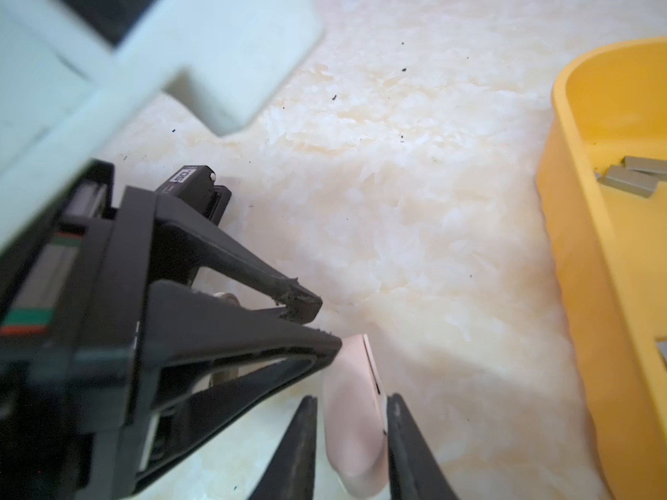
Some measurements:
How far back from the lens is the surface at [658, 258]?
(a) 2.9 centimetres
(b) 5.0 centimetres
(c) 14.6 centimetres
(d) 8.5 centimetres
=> (c)
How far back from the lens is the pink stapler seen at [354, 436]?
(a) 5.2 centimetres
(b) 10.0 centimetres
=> (b)
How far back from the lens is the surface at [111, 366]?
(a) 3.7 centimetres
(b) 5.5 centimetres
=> (b)
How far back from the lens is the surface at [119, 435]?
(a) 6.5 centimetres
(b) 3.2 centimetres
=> (a)
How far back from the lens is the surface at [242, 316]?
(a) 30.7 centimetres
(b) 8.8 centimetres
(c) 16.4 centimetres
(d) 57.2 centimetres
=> (b)
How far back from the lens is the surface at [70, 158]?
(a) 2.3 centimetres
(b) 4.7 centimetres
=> (b)
